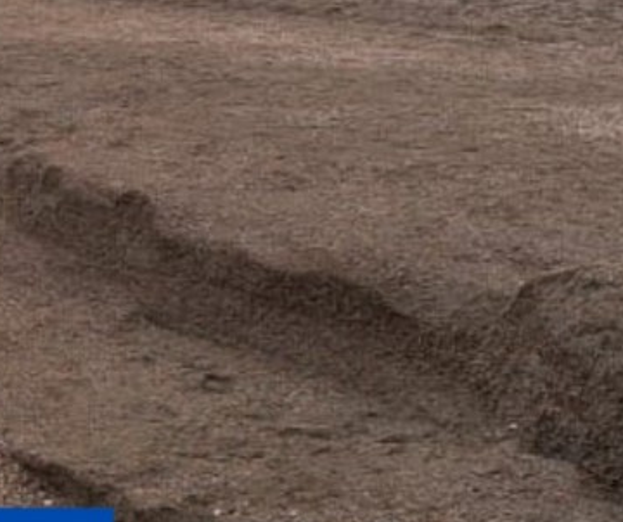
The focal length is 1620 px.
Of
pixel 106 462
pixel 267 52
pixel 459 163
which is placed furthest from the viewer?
pixel 267 52

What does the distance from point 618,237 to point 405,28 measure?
553 inches

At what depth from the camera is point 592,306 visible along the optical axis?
7.58 metres

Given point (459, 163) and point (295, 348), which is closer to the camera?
point (295, 348)

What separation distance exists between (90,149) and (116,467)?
4477mm

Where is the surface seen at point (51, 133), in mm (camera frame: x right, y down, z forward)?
(-1919, -935, 11874)

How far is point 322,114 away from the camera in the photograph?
12970 millimetres

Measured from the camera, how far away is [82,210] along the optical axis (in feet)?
33.4

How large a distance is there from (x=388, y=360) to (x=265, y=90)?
660cm

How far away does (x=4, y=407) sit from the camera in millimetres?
7881

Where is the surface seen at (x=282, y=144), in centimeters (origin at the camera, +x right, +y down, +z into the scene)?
(-20, -83, 1152)

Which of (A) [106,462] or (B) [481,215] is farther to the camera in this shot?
(B) [481,215]

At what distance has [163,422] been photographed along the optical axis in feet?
25.2

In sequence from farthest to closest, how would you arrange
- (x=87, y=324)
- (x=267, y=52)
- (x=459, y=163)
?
1. (x=267, y=52)
2. (x=459, y=163)
3. (x=87, y=324)

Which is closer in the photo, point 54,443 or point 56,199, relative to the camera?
point 54,443

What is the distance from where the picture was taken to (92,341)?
8.76 meters

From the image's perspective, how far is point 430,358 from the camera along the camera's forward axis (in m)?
7.97

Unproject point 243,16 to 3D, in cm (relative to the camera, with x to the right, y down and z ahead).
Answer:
(-101, -361, 2370)

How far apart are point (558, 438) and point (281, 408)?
4.65 ft

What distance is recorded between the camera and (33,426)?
764 cm

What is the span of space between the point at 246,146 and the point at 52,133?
4.98 feet

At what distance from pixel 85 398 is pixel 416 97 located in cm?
681

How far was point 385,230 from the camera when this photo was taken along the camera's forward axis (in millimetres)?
9034
